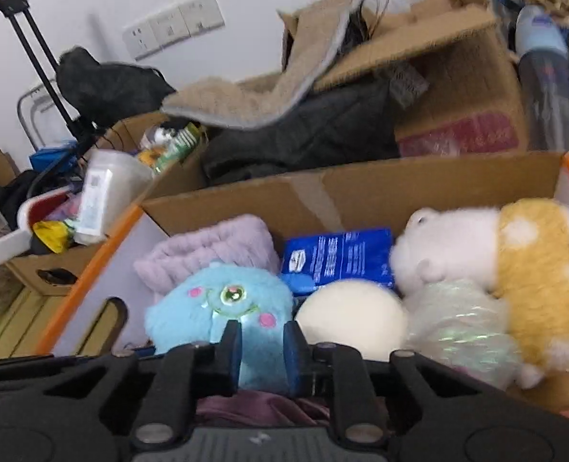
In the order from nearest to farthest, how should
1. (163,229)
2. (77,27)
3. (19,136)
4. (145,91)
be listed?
(163,229) < (145,91) < (77,27) < (19,136)

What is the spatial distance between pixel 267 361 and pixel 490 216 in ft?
0.477

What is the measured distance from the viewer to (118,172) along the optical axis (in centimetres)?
27.3

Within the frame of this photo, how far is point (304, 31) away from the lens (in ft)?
1.314

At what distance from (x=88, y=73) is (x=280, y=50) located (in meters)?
0.405

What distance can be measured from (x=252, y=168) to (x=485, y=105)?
26.0cm

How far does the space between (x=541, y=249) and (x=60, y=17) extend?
1.067 metres

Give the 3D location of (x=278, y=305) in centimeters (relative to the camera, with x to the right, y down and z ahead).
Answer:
(-0.3, 3.9, 18.6)

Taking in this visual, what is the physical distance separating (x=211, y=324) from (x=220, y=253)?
5.5 centimetres

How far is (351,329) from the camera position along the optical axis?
0.161 metres

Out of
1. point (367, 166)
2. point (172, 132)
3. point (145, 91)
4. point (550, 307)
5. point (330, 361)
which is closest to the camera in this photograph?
point (330, 361)

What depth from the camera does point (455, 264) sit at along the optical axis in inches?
6.84

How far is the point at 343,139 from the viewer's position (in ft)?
0.882

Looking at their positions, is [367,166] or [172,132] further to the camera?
[172,132]

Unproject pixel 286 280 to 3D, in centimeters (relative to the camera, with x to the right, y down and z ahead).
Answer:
(0.2, 3.1, 22.3)

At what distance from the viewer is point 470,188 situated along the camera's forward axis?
21.1 cm

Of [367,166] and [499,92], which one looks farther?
[499,92]

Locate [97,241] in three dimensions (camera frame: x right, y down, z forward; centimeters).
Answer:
(-15.1, 0.7, 26.1)

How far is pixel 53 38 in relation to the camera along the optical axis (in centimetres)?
72.4

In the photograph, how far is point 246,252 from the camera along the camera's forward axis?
0.217m

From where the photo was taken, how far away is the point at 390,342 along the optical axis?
0.158 meters

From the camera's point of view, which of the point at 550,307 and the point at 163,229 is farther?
the point at 163,229

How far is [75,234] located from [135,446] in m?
0.272
